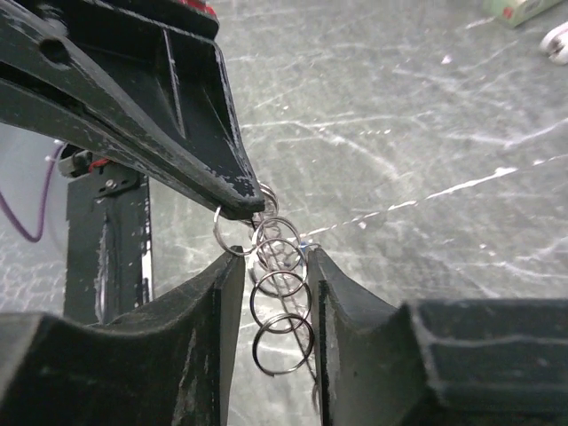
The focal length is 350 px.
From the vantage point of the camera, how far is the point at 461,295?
1.100 feet

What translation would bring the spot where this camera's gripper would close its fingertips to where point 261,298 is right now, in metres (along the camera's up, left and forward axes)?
(-0.078, 0.029, 0.228)

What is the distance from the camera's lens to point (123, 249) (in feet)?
1.452

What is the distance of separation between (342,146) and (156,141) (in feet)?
1.122

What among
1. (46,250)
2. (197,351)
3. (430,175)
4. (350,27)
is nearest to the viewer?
(197,351)

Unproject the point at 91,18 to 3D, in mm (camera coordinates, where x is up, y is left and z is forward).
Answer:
(68, 70, 122)

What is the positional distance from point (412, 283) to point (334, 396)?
306 mm

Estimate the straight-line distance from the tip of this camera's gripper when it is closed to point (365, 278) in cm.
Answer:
23.4

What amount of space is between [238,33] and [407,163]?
0.371 metres

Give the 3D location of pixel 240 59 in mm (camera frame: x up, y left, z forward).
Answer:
(240, 80, 551)

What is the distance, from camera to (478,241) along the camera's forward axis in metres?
0.353

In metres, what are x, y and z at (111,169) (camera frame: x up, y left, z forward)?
(0.058, 0.256, 0.496)

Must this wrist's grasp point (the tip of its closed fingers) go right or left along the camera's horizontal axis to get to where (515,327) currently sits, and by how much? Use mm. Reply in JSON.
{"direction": "right", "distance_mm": 24}

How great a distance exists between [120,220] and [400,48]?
0.452 m

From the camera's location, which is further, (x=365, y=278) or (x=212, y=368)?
(x=365, y=278)

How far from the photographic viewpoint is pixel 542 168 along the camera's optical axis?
0.370 metres

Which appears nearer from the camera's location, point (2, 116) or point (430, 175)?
point (2, 116)

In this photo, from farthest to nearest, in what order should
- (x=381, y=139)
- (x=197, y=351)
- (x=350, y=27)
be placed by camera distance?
1. (x=350, y=27)
2. (x=381, y=139)
3. (x=197, y=351)

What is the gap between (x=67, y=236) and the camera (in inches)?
18.46

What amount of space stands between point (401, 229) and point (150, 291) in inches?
11.70

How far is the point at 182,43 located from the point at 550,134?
1.352ft

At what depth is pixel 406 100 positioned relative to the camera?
0.446m

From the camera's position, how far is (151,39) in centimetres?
13.7

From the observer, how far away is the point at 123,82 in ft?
0.417

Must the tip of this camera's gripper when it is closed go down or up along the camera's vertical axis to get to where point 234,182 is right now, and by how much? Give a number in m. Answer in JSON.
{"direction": "up", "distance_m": 0.027}

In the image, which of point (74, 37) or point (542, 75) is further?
point (542, 75)

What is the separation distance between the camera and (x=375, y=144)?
42.9 cm
